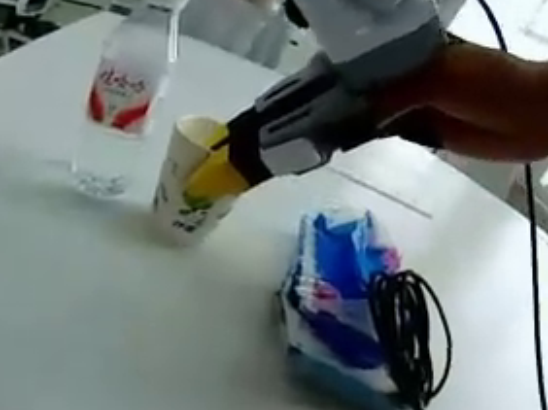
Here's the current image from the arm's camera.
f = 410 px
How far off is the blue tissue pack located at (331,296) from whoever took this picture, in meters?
Somewhere near 0.301 m.
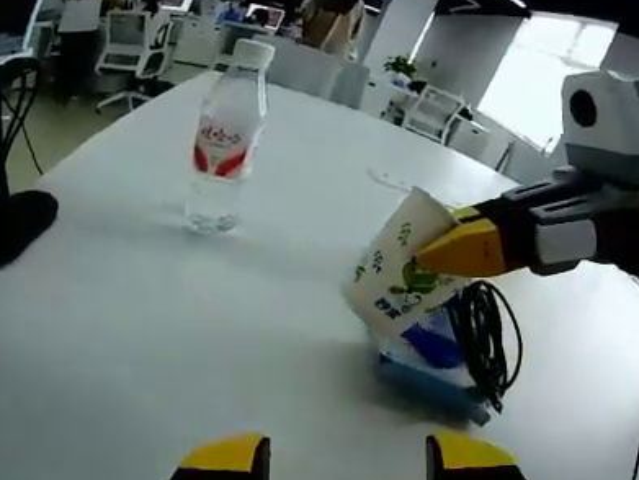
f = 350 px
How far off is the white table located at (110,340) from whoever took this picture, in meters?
Somewhere near 0.189 m.
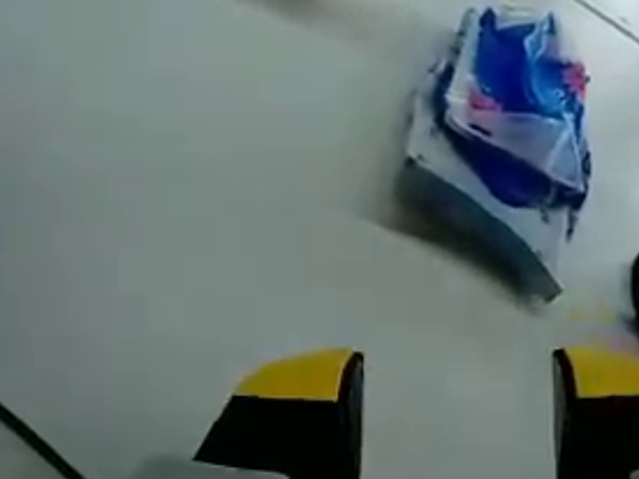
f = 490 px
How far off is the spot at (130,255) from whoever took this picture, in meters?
Somewhere near 0.177 m.
